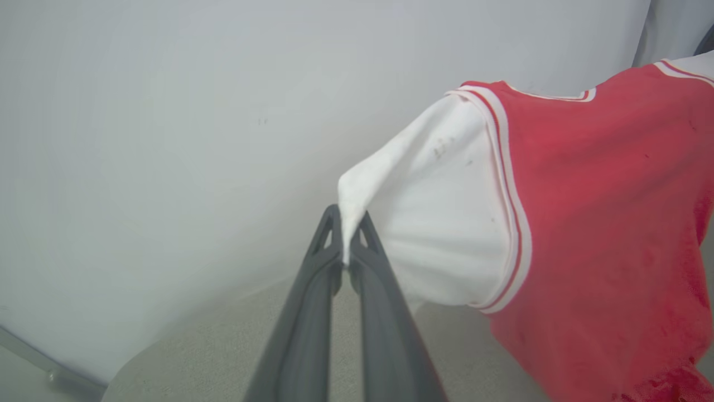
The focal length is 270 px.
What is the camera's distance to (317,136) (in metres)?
0.58

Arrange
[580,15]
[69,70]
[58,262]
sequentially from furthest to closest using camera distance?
[580,15], [58,262], [69,70]

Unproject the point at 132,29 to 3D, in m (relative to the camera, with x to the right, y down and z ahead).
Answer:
(-0.332, -0.244, 0.390)

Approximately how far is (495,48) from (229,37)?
0.58m

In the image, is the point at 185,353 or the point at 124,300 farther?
the point at 124,300

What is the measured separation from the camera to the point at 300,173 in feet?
1.98

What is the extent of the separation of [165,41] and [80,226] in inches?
14.83

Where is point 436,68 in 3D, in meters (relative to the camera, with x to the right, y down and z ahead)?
(0.180, -0.278, 0.603)

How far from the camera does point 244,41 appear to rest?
45.2cm

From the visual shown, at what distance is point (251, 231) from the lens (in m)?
0.62

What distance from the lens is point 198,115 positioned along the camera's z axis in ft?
1.56

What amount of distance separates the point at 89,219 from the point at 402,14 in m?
0.71

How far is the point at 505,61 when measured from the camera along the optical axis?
2.177ft

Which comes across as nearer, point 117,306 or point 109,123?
point 109,123

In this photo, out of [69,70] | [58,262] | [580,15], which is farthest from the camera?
[580,15]

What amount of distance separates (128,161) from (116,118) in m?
0.07

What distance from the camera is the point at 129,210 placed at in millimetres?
506

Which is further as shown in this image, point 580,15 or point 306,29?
point 580,15

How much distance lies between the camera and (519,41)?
0.65 meters

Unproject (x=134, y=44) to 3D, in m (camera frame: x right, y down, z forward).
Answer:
(-0.336, -0.226, 0.399)

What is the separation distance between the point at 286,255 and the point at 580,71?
990 mm

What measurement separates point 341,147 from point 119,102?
0.39 meters

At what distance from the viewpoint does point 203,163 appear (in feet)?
1.70
